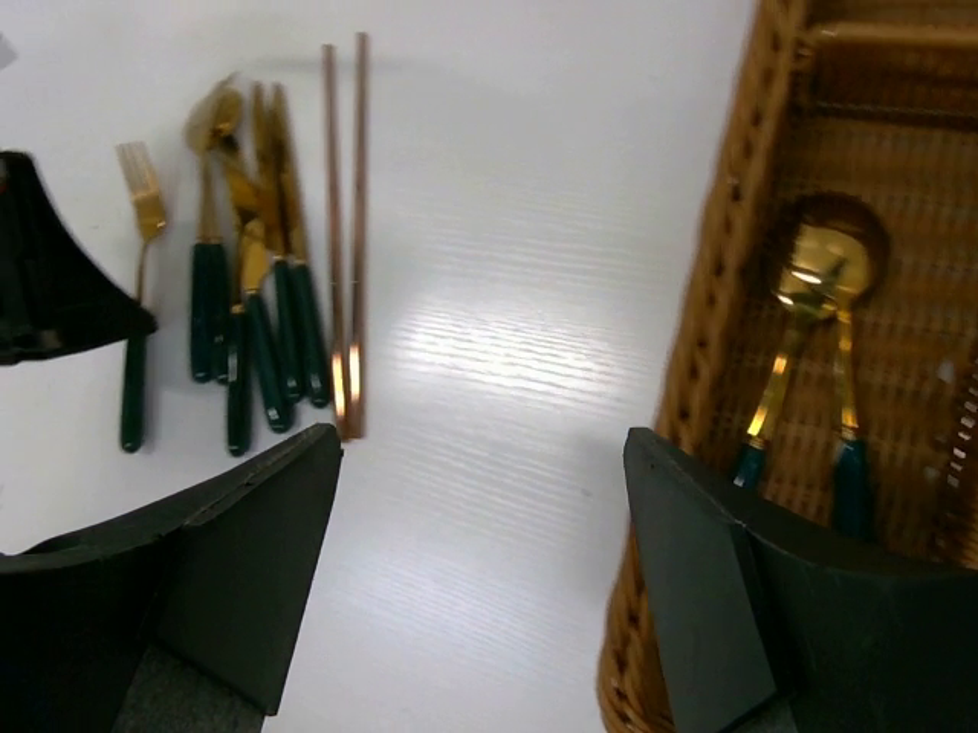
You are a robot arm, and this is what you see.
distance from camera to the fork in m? approx. 0.39m
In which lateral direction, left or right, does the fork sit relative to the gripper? left
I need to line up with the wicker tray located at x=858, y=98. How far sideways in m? right: 0.14m
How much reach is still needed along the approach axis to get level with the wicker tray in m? approx. 0.15m
